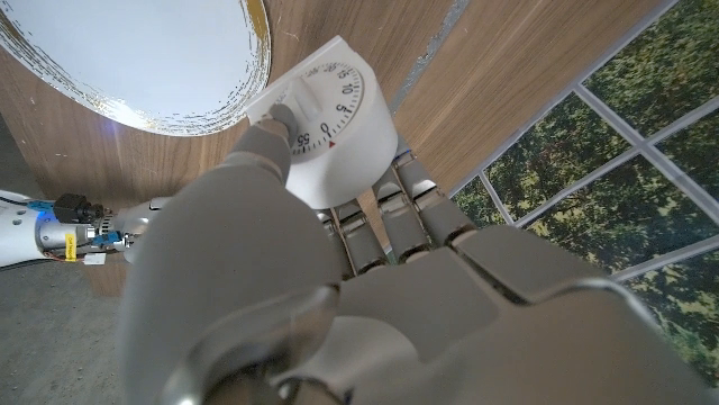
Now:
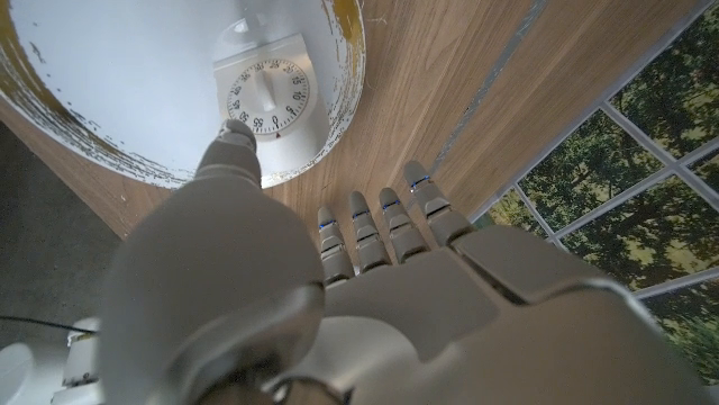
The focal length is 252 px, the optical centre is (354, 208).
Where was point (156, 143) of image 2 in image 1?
[79, 59]
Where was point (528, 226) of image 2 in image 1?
hidden
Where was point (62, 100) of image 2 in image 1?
out of view
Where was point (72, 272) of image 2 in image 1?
out of view
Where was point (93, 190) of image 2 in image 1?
out of view
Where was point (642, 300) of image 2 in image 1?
hidden
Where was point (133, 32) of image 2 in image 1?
out of view
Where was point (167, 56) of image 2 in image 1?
out of view
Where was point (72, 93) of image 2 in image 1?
out of view
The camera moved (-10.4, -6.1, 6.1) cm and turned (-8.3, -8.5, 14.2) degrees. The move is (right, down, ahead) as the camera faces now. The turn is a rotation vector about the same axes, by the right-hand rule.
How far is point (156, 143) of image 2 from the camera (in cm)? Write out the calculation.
Match in image 1: (79, 59)
Lens distortion: small, but non-square pixels can throw off triangulation
Depth by eye: about 24.3 cm
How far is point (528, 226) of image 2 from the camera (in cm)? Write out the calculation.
Match in image 1: hidden, so can't triangulate
Depth by eye: about 56.7 cm
